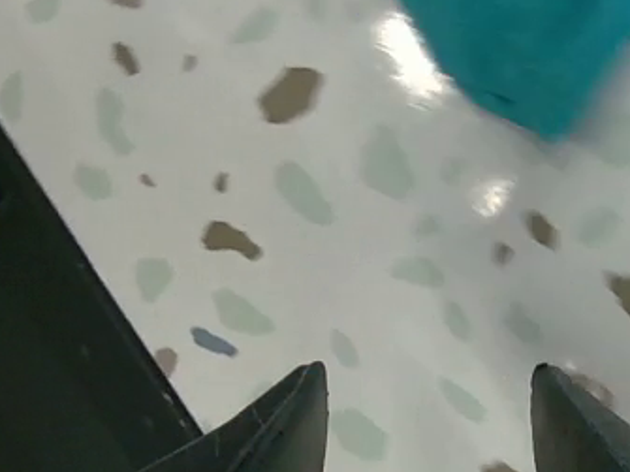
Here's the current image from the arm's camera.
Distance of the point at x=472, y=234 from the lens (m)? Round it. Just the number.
0.19
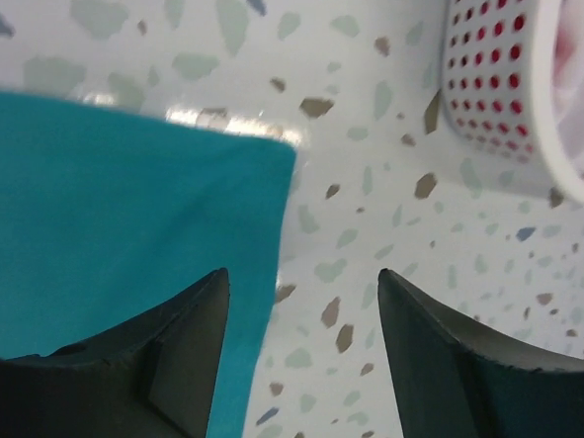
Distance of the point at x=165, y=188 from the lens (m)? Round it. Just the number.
0.19
